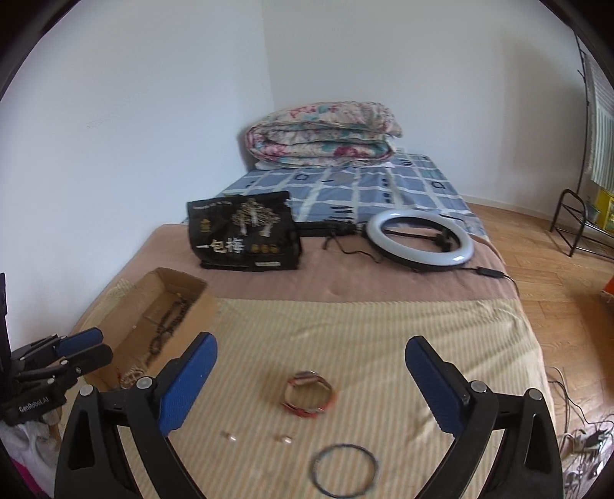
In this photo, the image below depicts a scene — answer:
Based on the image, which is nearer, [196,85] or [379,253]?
[379,253]

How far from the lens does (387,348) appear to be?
299 mm

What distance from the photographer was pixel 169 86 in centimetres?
54.6

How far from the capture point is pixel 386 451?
0.633 ft

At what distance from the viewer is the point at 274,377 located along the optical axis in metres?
0.287

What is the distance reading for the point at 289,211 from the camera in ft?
1.367

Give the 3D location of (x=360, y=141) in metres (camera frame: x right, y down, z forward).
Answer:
(0.241, -0.579, 0.972)

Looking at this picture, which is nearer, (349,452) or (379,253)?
(349,452)

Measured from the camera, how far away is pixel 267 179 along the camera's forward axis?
3.351 ft

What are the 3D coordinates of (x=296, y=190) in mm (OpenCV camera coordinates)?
(-46, -276, 834)

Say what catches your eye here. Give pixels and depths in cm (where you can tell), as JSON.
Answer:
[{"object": "black snack bag", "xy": [243, 235], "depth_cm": 45.0}, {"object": "thin dark ring bangle", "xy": [344, 470]}, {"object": "red patterned bracelet", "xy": [309, 395]}, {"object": "folded floral quilt", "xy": [322, 134], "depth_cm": 98.4}, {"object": "ring light", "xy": [418, 238]}]

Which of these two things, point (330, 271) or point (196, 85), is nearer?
point (330, 271)

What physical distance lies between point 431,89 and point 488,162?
633 millimetres

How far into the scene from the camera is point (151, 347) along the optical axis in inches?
12.54

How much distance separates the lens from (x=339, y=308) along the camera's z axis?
370 mm

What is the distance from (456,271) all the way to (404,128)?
1.263 metres

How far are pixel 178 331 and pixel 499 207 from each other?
2025mm

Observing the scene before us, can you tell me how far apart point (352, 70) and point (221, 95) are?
2.727ft
